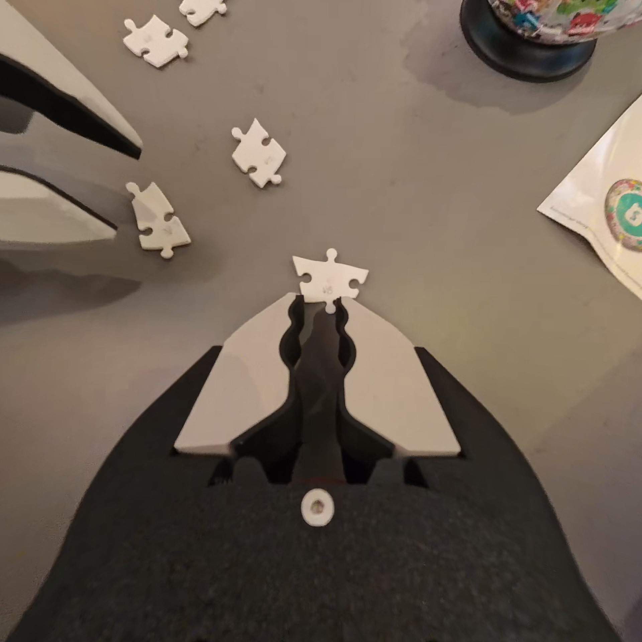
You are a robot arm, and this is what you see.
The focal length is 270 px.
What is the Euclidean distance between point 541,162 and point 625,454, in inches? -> 6.7in
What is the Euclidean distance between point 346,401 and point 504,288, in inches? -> 5.1in
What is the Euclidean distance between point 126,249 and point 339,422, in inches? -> 5.8in
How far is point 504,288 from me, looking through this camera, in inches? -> 6.0in
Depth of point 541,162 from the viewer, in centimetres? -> 16.5cm
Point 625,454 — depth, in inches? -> 5.5in
